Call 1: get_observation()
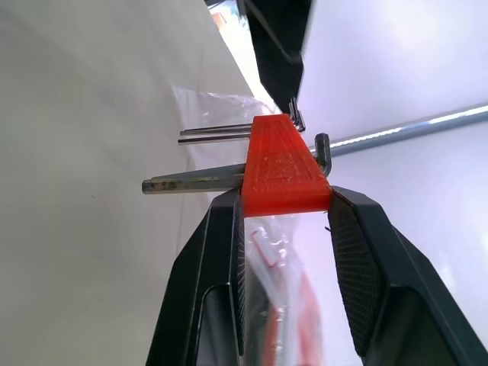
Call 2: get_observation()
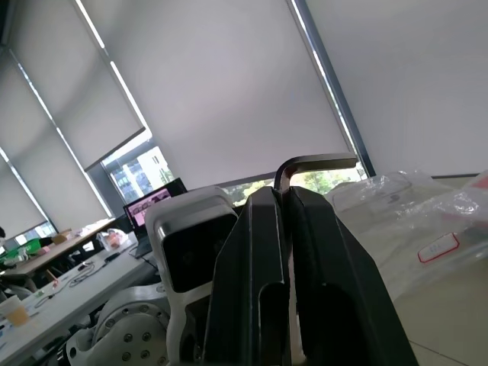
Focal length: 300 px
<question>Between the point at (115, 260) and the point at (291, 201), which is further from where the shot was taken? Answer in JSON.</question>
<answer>{"result": "point at (115, 260)"}</answer>
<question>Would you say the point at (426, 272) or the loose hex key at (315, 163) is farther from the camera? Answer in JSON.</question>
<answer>{"result": "point at (426, 272)"}</answer>
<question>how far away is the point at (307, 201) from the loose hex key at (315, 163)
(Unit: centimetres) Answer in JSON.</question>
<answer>{"result_cm": 2.4}</answer>
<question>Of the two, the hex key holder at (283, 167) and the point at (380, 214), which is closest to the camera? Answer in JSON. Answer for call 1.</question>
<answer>{"result": "point at (380, 214)"}</answer>
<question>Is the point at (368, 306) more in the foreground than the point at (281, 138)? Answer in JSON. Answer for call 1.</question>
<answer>{"result": true}</answer>
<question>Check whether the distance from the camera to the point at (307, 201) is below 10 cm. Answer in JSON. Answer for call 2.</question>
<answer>{"result": true}</answer>
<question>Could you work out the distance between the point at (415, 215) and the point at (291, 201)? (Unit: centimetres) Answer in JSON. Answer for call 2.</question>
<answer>{"result_cm": 45.0}</answer>
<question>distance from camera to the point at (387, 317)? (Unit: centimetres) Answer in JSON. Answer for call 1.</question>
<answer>{"result_cm": 6.1}</answer>
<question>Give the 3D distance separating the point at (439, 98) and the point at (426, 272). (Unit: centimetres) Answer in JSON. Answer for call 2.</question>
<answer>{"result_cm": 49.9}</answer>
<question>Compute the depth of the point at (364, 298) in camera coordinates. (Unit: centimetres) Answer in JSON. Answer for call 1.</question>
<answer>{"result_cm": 6.7}</answer>
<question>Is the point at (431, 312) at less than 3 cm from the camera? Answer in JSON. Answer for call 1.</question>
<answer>{"result": false}</answer>
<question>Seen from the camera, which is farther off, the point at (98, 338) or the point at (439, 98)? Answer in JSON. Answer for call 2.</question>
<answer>{"result": "point at (439, 98)"}</answer>
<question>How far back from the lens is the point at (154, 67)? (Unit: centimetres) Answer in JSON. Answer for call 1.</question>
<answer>{"result_cm": 35.3}</answer>
